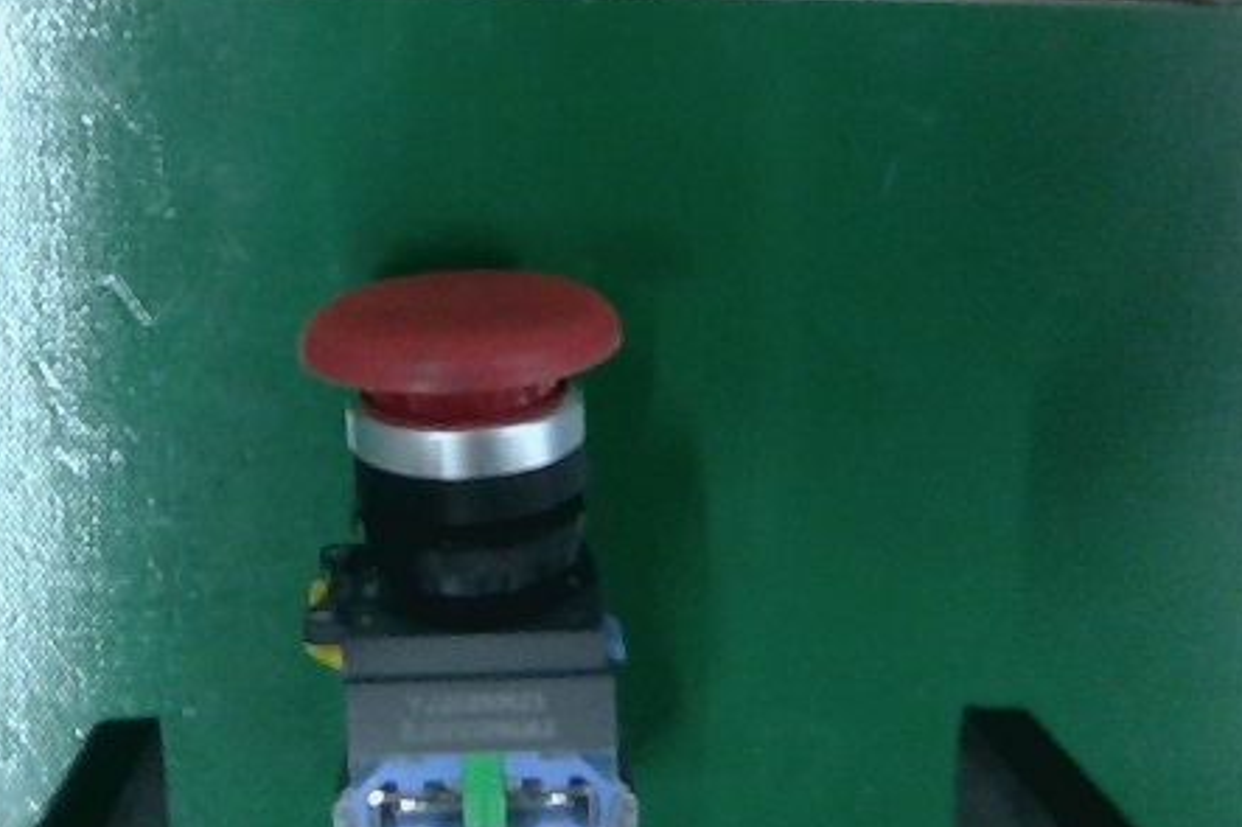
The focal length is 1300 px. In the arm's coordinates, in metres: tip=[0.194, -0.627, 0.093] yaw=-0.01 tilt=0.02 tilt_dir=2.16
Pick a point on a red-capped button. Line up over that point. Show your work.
Red-capped button: pixel (455, 346)
Where the gripper would land: (553, 744)
Error right in the image ≈ -0.010 m
Error up in the image ≈ 0.050 m
Image right, in the arm's axes = (cos(yaw), sin(yaw)) = (cos(-0.01), sin(-0.01)) = (1.000, -0.010)
Image up, in the arm's axes = (-sin(yaw), cos(yaw)) = (0.010, 1.000)
Move = error right × image right + error up × image up = -0.010 × (1.000, -0.010) + 0.050 × (0.010, 1.000) = (-0.009, 0.050) m
New position = tip + move = (0.194, -0.627) + (-0.009, 0.050) = (0.185, -0.577) m
Distance to move = √((-0.009)² + 0.050²) = 0.051 m
Already lined up (within 0.02 m)? 0.051 ≥ 0.02, so no
